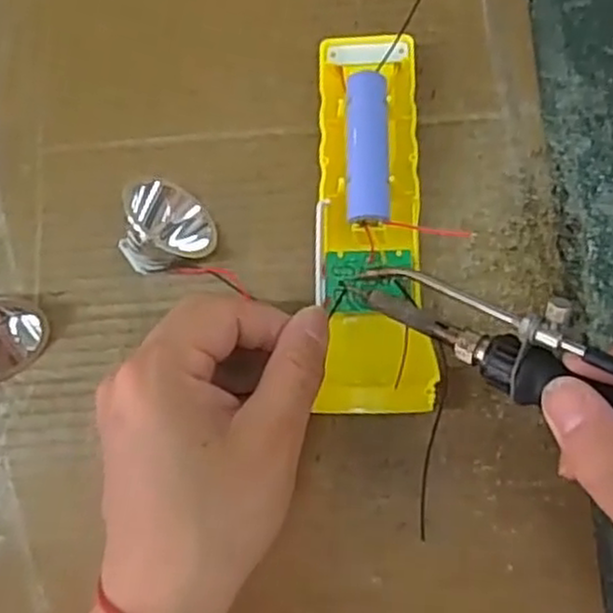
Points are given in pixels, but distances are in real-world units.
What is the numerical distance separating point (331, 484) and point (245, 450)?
0.271ft

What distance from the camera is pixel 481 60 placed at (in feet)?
1.043

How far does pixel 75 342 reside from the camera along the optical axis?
0.338 m

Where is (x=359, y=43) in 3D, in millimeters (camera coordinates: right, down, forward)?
(23, -115, 313)

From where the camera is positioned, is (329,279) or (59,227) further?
(59,227)

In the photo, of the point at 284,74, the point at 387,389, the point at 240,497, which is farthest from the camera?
the point at 284,74

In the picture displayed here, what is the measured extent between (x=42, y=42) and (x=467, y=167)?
207 mm

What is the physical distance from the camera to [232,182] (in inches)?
13.17

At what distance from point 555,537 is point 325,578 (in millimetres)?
95

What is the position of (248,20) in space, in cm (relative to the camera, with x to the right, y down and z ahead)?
(-2.7, -13.3, 33.6)

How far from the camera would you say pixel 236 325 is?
269 millimetres

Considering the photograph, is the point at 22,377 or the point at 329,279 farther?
the point at 22,377

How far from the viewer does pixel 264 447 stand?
0.250m

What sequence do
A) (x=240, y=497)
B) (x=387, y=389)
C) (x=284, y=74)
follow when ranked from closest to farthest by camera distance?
(x=240, y=497)
(x=387, y=389)
(x=284, y=74)

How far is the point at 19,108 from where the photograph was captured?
1.140 feet

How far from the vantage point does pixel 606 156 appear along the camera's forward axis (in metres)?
0.313

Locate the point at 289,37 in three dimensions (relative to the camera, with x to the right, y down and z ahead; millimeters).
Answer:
(-8, -124, 332)

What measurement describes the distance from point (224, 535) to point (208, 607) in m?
0.022

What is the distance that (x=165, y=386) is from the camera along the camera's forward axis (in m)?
0.246

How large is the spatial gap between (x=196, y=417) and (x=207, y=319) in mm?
34

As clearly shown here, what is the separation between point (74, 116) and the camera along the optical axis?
1.132 feet

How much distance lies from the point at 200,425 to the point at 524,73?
0.204m
